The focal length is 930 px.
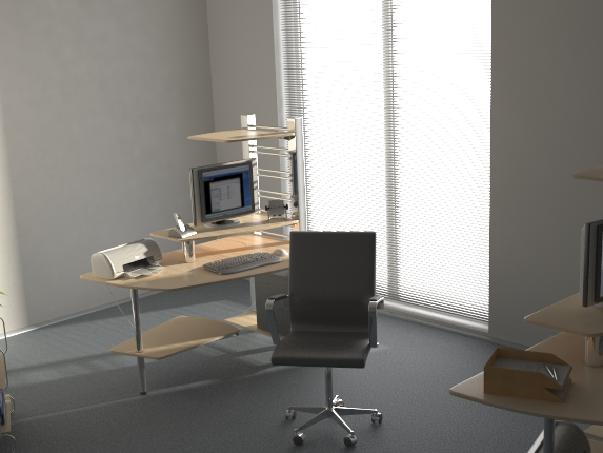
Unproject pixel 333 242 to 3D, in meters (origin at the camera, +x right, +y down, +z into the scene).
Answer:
(0.18, 0.09, 5.20)

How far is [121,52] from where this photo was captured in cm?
731

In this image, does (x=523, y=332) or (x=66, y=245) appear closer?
(x=523, y=332)

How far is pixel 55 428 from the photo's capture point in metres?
5.29

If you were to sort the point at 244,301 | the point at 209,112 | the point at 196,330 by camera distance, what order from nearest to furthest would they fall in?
the point at 196,330 < the point at 244,301 < the point at 209,112

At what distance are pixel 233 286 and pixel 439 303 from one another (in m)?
1.98

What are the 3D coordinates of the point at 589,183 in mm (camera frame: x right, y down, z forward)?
(1731, -254, 5654)

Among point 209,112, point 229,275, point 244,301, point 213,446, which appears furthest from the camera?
point 209,112

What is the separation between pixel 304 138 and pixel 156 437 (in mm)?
3057

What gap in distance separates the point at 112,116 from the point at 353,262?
2.99m

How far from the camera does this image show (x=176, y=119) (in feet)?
25.5

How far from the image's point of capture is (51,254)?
279 inches

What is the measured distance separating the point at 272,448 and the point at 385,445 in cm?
60

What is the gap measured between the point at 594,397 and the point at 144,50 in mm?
4948

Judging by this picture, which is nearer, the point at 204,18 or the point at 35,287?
the point at 35,287

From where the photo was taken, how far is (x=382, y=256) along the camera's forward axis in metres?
7.04

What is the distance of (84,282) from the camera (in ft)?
24.1

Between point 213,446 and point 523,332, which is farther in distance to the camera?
point 523,332

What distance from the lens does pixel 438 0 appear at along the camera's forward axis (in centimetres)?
626

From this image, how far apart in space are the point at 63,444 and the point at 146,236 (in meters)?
2.84

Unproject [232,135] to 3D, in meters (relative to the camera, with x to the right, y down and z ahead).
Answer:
(-0.46, -0.60, 6.14)

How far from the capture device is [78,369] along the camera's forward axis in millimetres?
6185

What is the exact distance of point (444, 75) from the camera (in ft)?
21.3
